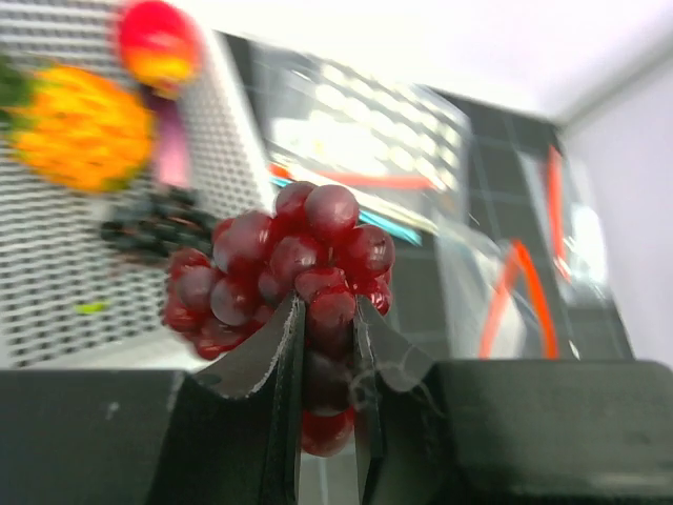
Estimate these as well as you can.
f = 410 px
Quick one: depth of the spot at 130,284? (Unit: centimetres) Around 37.4 centimetres
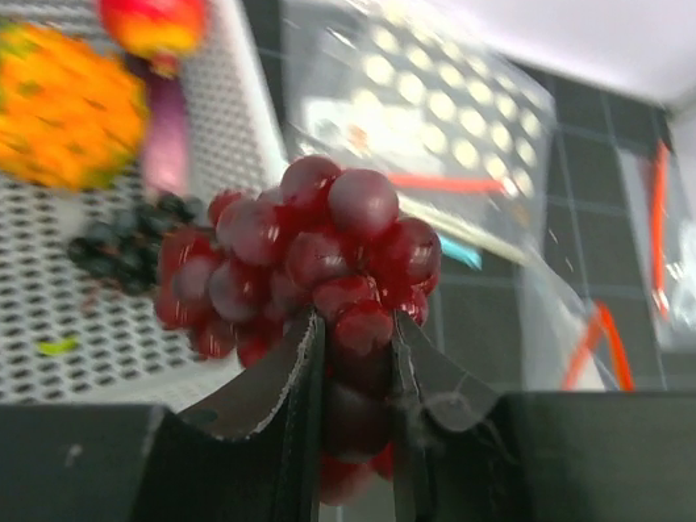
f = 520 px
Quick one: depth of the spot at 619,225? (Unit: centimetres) Around 64.3 centimetres
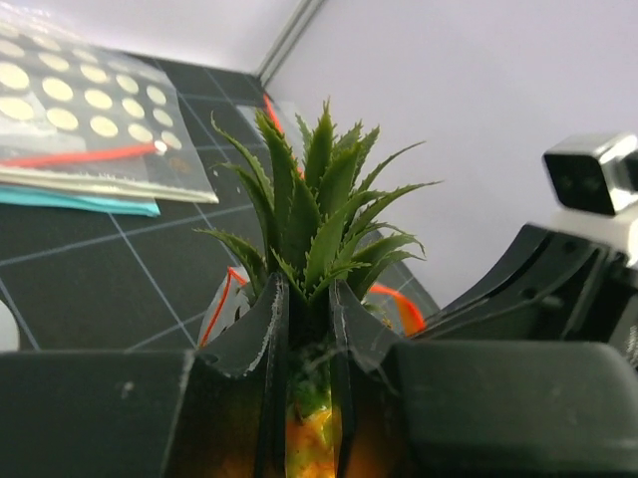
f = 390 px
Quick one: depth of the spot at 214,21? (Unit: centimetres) Around 65.8 centimetres
